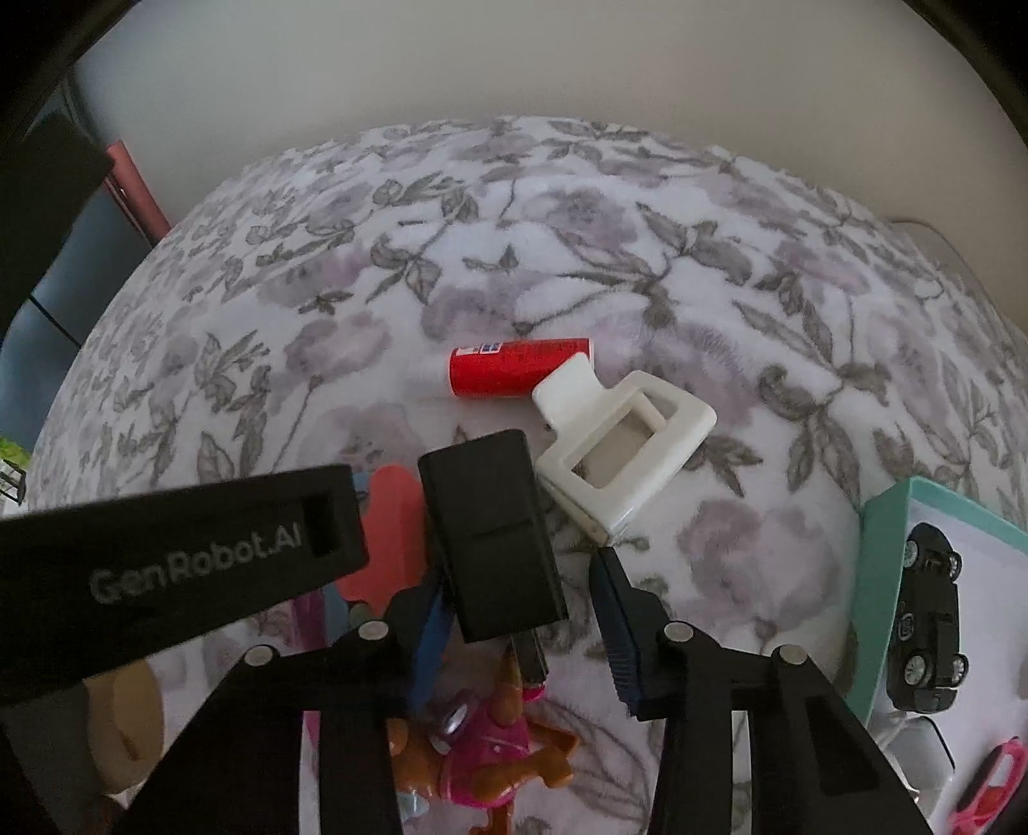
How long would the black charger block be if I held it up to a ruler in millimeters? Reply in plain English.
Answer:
51 millimetres or so.
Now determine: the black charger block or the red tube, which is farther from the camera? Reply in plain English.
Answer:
The red tube is farther.
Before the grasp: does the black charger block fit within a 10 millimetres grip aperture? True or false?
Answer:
false
